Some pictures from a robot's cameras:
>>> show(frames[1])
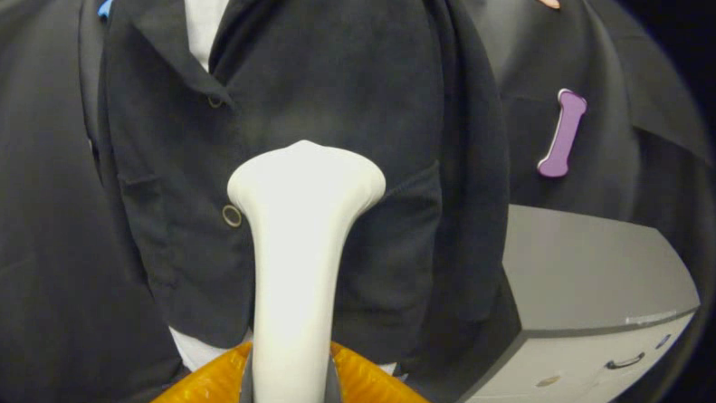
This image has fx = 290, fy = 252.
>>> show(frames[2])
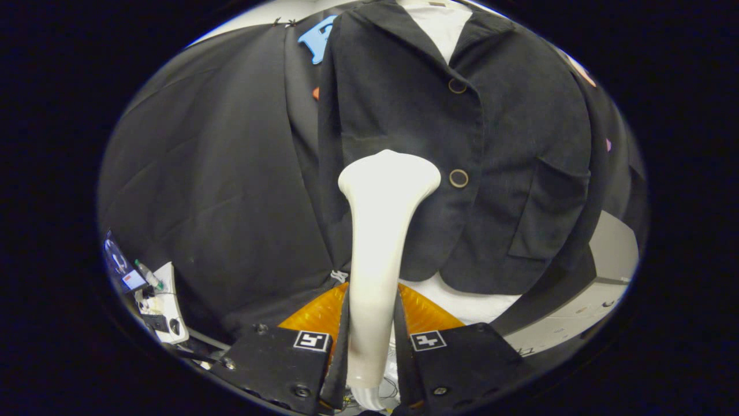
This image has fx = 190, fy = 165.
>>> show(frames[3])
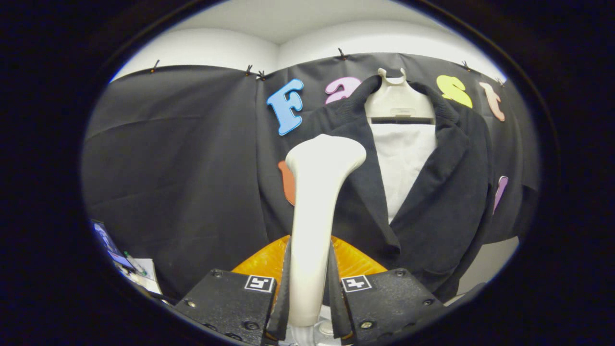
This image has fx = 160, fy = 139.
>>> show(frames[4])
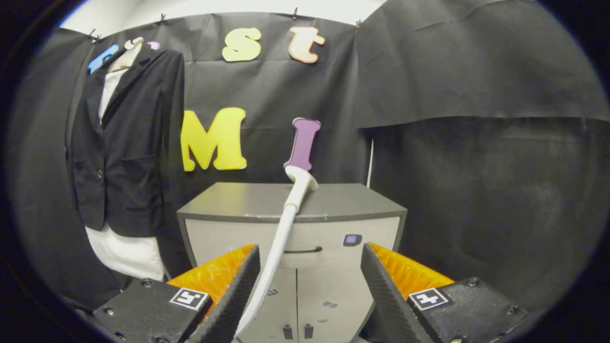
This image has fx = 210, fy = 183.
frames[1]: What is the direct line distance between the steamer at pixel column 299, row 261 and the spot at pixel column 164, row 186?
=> They're about 8.1 inches apart.
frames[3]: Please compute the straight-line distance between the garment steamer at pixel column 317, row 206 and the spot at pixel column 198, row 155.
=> About 29.8 inches.
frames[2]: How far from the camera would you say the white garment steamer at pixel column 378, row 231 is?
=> Close to 5.0 inches.
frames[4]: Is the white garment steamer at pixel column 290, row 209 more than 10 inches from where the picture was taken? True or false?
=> True
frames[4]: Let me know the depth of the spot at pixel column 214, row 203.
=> Close to 17.6 inches.
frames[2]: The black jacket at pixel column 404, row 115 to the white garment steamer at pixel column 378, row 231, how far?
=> Estimated: 6.4 inches.
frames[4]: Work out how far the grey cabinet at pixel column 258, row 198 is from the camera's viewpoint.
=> That's 19.7 inches.
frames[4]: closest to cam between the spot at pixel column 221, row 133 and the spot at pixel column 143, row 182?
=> The spot at pixel column 143, row 182 sits closer.
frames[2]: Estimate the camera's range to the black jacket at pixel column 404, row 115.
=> It's 7.6 inches away.
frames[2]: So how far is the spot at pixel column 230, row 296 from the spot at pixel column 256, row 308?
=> Roughly 9.9 inches in a straight line.
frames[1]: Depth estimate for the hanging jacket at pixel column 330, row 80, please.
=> Maybe 8.1 inches.
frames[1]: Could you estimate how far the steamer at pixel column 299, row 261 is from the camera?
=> It's about 4.8 inches away.
